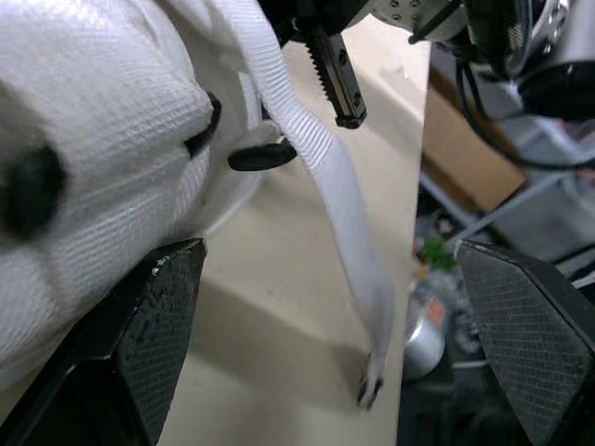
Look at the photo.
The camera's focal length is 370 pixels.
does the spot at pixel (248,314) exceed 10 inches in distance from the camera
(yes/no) no
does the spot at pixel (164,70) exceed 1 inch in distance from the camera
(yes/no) yes
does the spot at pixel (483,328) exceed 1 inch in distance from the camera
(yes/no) yes
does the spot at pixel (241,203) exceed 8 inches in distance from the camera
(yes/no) no
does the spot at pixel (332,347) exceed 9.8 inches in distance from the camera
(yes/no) no
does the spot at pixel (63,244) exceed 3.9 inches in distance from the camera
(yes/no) no
